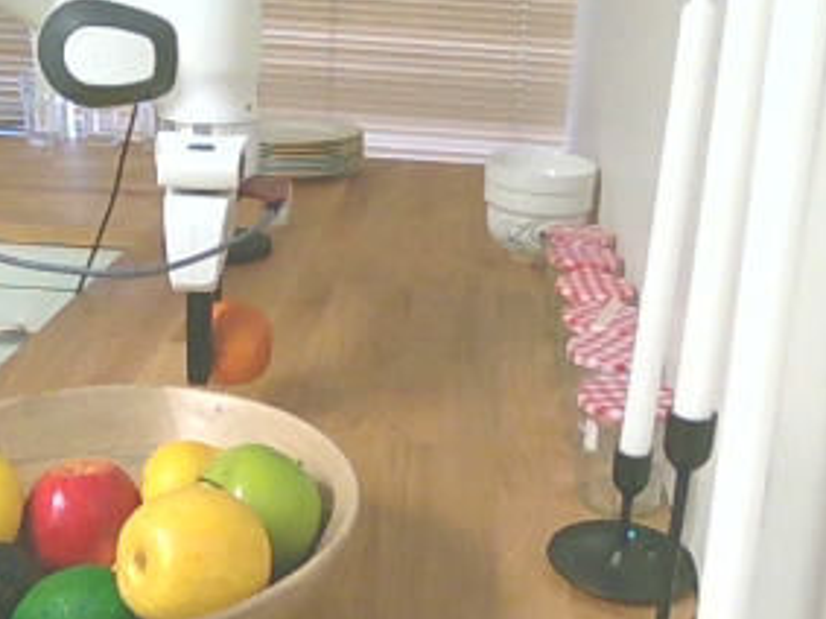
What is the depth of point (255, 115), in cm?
93.5
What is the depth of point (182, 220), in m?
0.877
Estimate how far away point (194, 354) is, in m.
0.967
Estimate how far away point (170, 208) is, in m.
0.877
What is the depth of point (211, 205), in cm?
88.0
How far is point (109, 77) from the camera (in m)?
0.877
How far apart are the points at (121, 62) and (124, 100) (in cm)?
3.3
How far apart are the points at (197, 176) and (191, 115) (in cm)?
6.2
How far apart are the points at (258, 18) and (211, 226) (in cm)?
17.5
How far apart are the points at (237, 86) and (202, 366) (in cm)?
24.0
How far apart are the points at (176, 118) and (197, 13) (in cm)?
8.5
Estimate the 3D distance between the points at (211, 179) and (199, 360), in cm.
17.4
